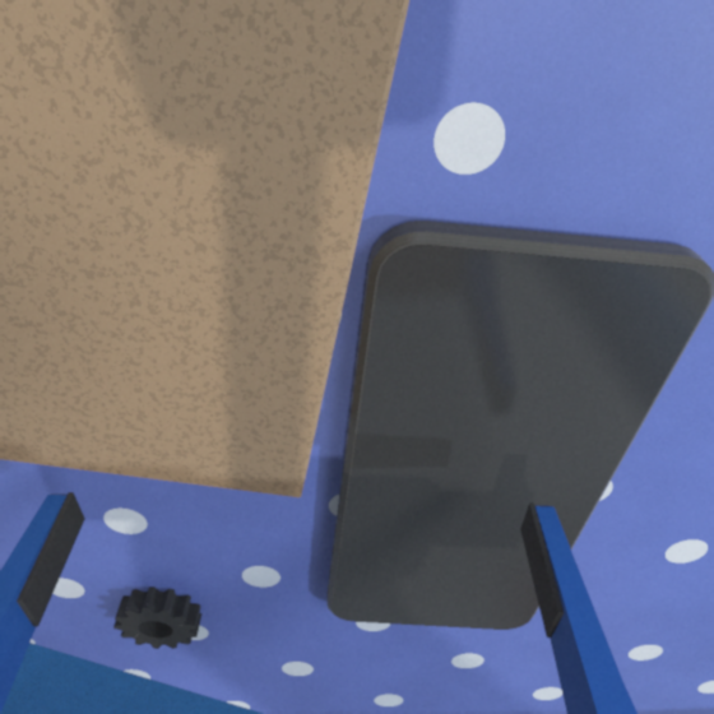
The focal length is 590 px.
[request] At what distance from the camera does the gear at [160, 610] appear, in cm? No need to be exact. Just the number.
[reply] 20
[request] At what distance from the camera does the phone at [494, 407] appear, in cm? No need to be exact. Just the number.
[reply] 14
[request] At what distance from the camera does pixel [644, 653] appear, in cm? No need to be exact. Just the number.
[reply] 24
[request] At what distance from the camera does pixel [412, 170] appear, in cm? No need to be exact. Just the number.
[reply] 11
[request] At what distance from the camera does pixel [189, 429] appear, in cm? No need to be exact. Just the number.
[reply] 12
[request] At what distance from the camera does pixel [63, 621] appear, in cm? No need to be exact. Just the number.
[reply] 22
